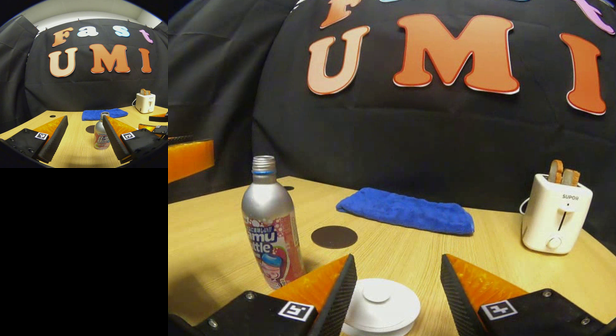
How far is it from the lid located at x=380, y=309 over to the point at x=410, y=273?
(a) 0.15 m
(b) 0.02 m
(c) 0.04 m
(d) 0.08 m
(a) 0.15 m
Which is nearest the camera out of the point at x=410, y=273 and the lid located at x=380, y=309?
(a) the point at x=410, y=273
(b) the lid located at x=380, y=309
(b) the lid located at x=380, y=309
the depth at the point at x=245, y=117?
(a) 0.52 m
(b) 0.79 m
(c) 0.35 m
(b) 0.79 m
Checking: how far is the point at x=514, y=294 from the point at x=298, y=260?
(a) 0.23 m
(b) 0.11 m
(a) 0.23 m
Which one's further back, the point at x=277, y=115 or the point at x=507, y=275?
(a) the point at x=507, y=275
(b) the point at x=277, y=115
(b) the point at x=277, y=115
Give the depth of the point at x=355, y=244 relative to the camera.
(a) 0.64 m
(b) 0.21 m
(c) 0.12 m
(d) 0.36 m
(d) 0.36 m
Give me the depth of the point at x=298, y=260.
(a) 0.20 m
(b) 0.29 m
(a) 0.20 m
